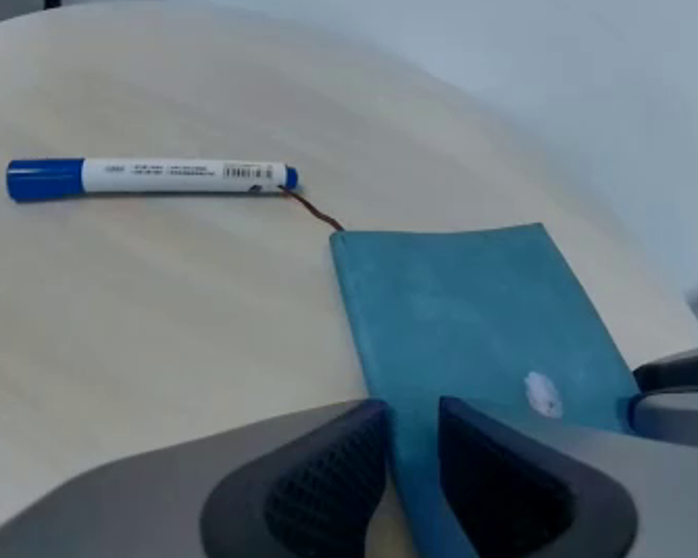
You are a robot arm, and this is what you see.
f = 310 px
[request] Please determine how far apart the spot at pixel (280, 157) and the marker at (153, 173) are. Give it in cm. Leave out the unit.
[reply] 8.7
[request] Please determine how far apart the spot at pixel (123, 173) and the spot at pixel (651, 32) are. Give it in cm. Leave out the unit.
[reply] 90.9
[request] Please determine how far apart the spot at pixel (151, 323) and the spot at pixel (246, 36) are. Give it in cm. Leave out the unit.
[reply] 43.5
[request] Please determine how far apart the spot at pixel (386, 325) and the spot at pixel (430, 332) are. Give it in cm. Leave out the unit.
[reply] 2.1
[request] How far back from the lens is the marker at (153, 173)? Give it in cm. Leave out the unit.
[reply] 14.4
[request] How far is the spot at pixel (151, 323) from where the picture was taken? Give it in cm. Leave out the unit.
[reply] 11.7
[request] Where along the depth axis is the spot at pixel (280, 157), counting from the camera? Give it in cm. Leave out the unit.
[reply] 20.8
